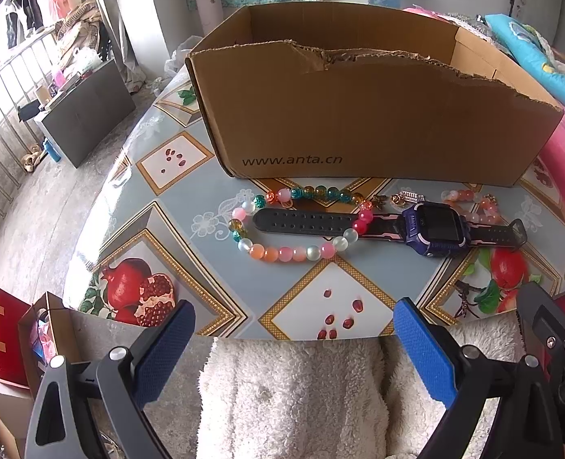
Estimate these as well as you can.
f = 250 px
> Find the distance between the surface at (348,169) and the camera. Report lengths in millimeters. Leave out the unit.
189
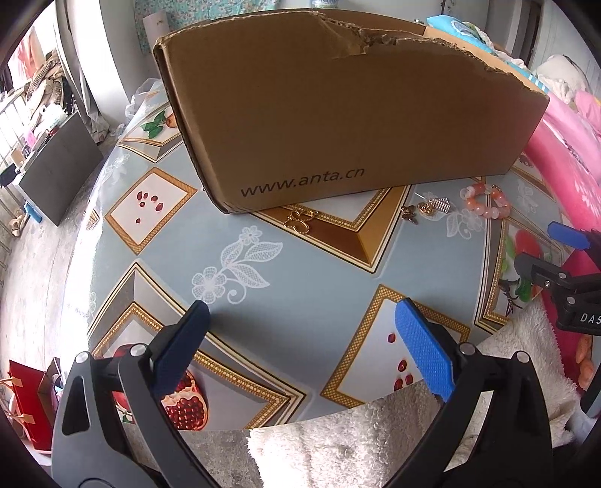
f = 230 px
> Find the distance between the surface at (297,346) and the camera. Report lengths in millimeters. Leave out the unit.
105
